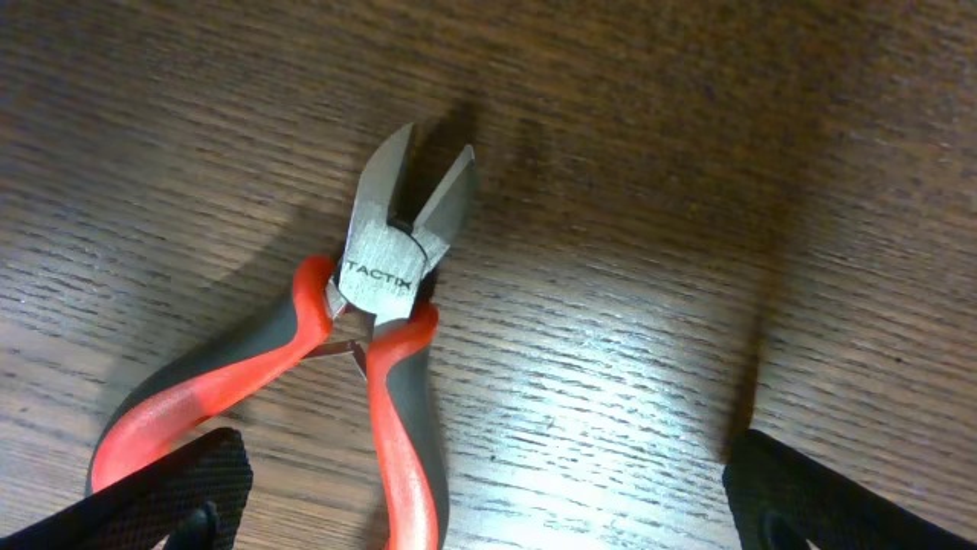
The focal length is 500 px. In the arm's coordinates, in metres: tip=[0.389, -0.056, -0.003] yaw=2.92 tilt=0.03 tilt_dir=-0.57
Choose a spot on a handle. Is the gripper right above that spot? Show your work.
Handle: pixel (194, 388)
Spot straight below the gripper: (484, 430)
Gap right in the picture ≈ -0.052 m
Gap up in the picture ≈ 0.015 m
Picture right, in the arm's axes = (cos(yaw), sin(yaw)) = (cos(2.92), sin(2.92)) = (-0.976, 0.220)
Picture up, in the arm's axes = (-sin(yaw), cos(yaw)) = (-0.220, -0.976)
Move = gap right × picture right + gap up × picture up = -0.052 × (-0.976, 0.220) + 0.015 × (-0.220, -0.976) = (0.047, -0.026) m
Goal = tip + move = (0.389, -0.056) + (0.047, -0.026) = (0.436, -0.082) m
Distance to move = √(0.047² + (-0.026)²) = 0.054 m
Lined up (within 0.02 m)? 0.054 ≥ 0.02, so no
